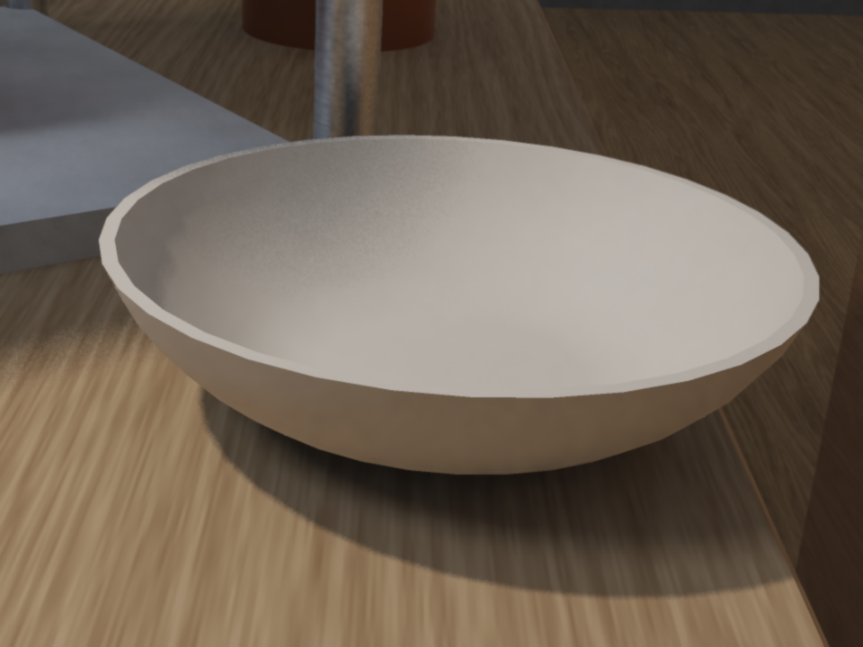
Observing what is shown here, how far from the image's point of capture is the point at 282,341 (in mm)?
306

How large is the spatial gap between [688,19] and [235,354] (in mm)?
3756

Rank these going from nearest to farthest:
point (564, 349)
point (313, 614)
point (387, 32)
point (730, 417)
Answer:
1. point (313, 614)
2. point (564, 349)
3. point (387, 32)
4. point (730, 417)

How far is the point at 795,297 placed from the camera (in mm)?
269

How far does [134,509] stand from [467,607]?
65 millimetres

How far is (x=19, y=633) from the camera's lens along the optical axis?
0.698 ft

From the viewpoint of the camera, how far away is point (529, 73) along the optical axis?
570mm

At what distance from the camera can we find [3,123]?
0.42 metres

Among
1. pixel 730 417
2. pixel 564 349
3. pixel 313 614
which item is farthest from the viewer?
pixel 730 417

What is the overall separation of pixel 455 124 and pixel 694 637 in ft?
0.98

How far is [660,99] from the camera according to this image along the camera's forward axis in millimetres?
2964

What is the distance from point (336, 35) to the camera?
370 millimetres

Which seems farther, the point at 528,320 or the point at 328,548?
the point at 528,320

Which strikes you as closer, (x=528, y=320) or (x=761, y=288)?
(x=761, y=288)

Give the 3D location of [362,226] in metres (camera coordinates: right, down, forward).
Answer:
(-0.017, -0.024, 0.339)

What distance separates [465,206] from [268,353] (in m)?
0.07

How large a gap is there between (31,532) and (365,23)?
184mm

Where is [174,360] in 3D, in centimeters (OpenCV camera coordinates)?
(-4.7, 0.7, 24.8)

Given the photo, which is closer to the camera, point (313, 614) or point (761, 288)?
point (313, 614)

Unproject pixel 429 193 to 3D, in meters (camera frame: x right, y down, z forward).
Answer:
(-0.001, -0.033, 0.345)

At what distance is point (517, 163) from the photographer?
13.59 inches

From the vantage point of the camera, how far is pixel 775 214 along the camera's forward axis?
7.529ft

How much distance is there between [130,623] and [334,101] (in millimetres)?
196
